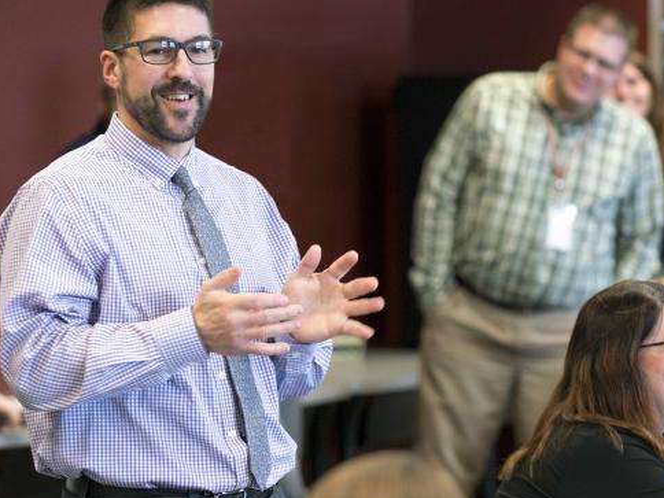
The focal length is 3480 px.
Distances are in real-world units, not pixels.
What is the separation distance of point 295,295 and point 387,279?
845 cm

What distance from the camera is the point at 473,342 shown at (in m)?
10.5

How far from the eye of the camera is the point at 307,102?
13077 millimetres

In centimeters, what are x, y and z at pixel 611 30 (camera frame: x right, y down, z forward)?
(81, -64, 1014)

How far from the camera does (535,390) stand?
10475 millimetres

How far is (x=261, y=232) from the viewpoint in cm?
588

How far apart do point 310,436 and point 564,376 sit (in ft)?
19.1

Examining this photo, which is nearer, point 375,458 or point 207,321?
point 375,458

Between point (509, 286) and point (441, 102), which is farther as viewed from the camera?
point (441, 102)

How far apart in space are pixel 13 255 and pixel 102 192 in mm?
188

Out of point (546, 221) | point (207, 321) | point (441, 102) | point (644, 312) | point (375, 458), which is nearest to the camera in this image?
point (375, 458)

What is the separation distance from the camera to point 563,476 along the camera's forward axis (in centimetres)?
584

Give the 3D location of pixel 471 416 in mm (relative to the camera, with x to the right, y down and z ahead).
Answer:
(424, 510, 10593)

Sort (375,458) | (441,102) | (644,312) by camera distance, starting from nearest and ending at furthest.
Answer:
(375,458), (644,312), (441,102)

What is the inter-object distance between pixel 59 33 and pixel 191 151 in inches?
218

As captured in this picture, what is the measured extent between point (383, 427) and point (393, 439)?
31 cm

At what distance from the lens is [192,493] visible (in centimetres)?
537

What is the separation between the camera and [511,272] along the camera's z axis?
407 inches

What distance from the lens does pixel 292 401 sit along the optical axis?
10213mm

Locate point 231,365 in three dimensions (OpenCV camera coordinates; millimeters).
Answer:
(-159, 184, 5486)

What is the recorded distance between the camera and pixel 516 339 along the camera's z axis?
10358 millimetres

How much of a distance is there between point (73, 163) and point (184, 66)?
9.3 inches

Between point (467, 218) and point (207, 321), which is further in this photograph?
point (467, 218)
